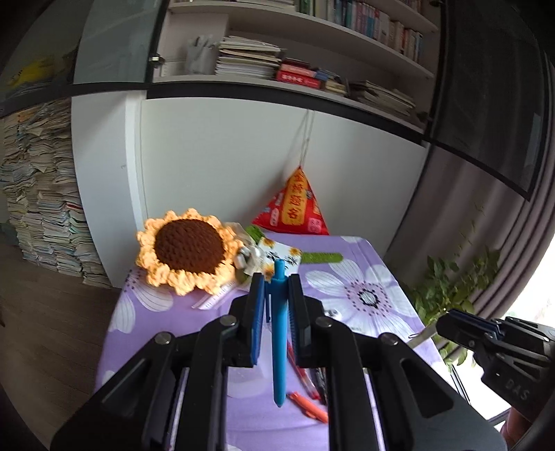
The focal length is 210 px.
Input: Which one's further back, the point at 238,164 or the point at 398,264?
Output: the point at 398,264
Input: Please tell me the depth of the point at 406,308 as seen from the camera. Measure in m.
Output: 0.379m
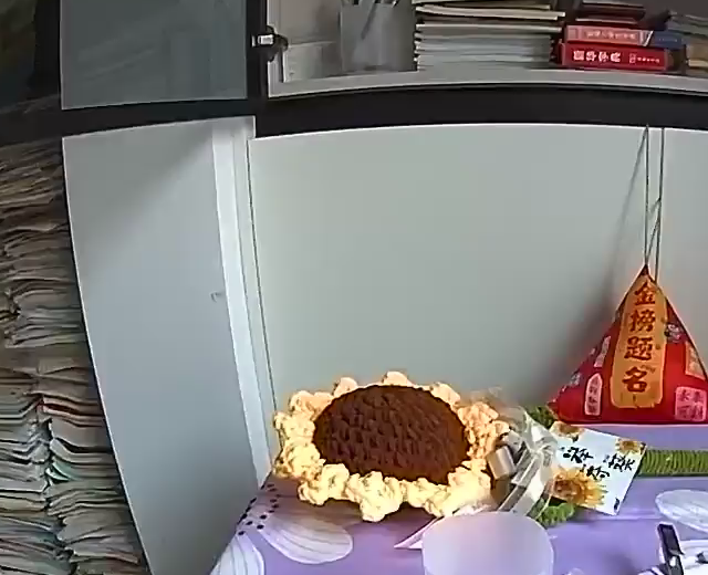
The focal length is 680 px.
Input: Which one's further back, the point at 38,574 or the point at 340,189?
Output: the point at 38,574
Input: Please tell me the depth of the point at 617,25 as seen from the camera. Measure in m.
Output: 0.769m
